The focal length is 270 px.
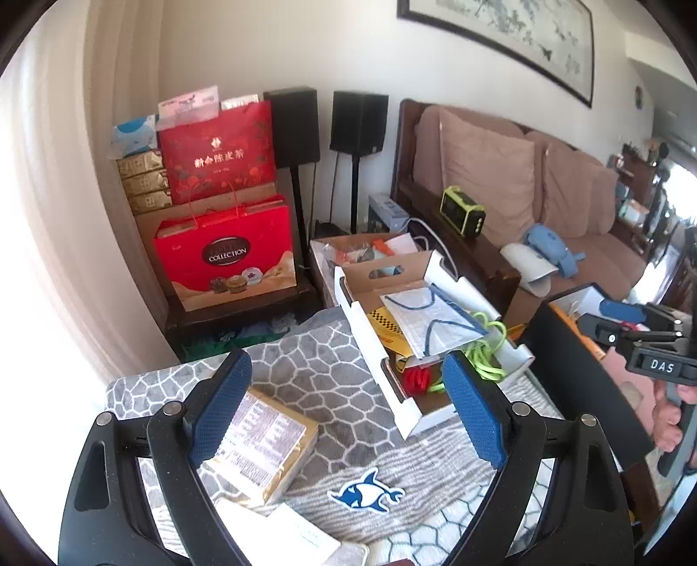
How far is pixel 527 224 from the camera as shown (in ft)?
3.083

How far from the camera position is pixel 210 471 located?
214 mm

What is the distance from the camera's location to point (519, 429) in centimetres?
5.8

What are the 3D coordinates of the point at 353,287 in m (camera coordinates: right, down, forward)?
(0.012, 0.010, 0.430)

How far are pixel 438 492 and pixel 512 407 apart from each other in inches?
9.12

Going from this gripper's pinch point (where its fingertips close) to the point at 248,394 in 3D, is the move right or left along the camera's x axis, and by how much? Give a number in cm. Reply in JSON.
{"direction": "left", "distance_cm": 9.9}

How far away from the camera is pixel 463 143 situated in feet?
2.685

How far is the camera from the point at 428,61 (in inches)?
31.89

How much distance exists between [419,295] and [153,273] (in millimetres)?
661

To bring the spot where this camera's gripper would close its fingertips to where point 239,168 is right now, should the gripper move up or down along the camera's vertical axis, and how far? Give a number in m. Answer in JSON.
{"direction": "up", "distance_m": 0.303}

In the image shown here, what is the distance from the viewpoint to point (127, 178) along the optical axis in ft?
1.506

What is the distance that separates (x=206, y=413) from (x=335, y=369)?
277mm

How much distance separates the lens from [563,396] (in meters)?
0.291

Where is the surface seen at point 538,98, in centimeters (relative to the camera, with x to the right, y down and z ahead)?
(110.3, -104.8, 97.5)

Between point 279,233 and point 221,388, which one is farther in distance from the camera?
point 279,233

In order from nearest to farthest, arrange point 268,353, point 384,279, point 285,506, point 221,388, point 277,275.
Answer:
point 221,388, point 285,506, point 268,353, point 384,279, point 277,275

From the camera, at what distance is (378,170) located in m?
1.076

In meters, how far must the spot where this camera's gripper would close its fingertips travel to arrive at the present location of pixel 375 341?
0.169

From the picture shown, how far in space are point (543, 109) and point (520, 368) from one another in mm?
1665

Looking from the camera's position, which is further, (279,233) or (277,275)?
(277,275)

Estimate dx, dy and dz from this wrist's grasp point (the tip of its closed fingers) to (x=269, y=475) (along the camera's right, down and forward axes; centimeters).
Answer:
(-6.7, 13.5, 5.2)

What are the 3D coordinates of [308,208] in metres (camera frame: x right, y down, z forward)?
(-0.148, -0.282, 1.027)

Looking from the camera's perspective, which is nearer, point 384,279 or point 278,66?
point 384,279

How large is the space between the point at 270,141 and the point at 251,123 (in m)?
0.070

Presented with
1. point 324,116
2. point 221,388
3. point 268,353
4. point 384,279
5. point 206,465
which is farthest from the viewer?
point 324,116

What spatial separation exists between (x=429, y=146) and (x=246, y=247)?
2.496 feet

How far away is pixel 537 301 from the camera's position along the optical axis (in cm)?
70.5
